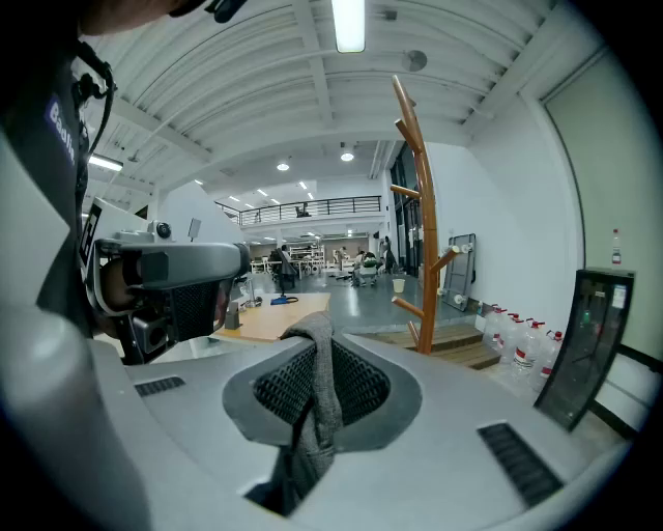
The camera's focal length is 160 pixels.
Let me check the distance from the point at (358, 123) to the point at (464, 189).
(A) 0.46 meters (B) 1.81 meters (C) 0.92 meters (D) 3.59 meters
B

how far apart the point at (250, 136) and the point at (352, 326)
(A) 0.34 meters (B) 1.43 meters (C) 2.92 meters (D) 0.70 meters
C

Depth estimate for the point at (279, 145), please.
(A) 1.75 meters (B) 1.17 meters (C) 0.79 meters (D) 2.60 meters
A

Work out how far the point at (217, 296) is from the camera's viewpoint.
(A) 0.41 meters (B) 0.11 meters (C) 0.27 meters (D) 0.18 meters
B

The point at (464, 189) is further than the point at (358, 123) by how much?
(A) 0.18 meters (B) 0.28 meters
B

Is the point at (450, 355) more distant from the camera than 0.63 meters?
(A) Yes (B) No
A

Camera-to-point at (250, 136) range?
(A) 3.19 meters (B) 0.44 meters (C) 1.64 meters (D) 0.85 meters
C

Estimate how far the point at (217, 296) lies from the point at (450, 355) in the physical scene.
(A) 1.26 meters (B) 2.05 meters
B

